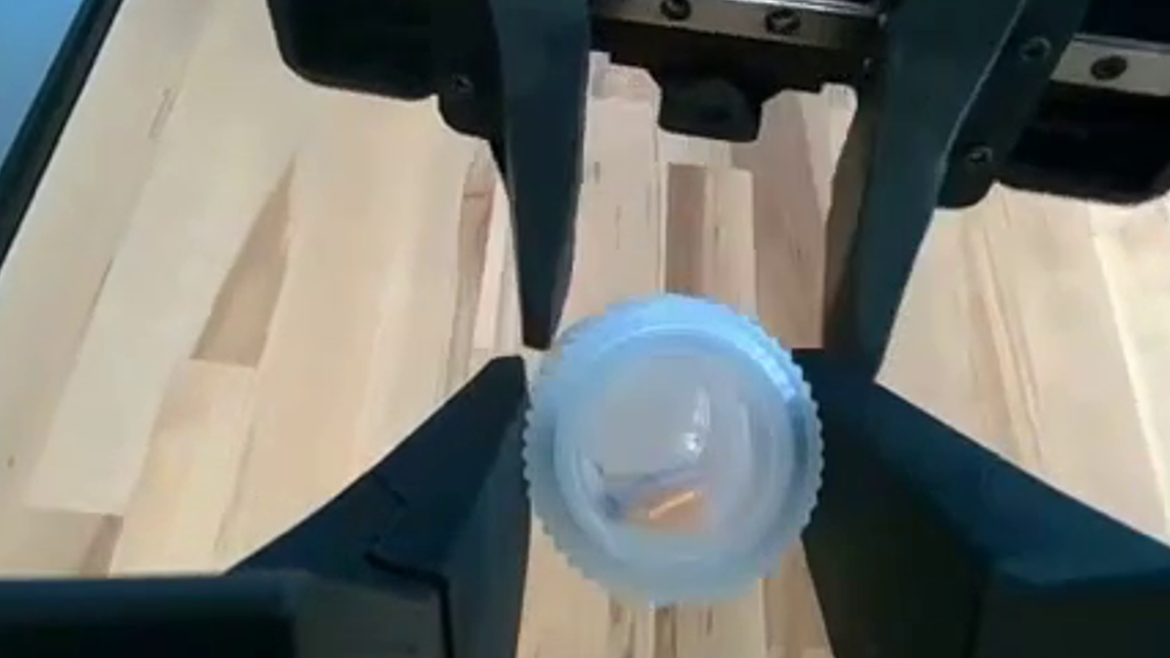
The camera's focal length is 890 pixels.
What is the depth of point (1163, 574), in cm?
4.5
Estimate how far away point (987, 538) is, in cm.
6.3
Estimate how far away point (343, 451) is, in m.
0.379
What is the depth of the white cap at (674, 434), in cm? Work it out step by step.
Real size ≈ 3.2 cm
Endpoints: (674, 297), (674, 601)
Size in the image = 601 - 297 = 304 px
Depth = focal length × real size / size in the image = 890 × 3.2 / 304 = 9.4 cm
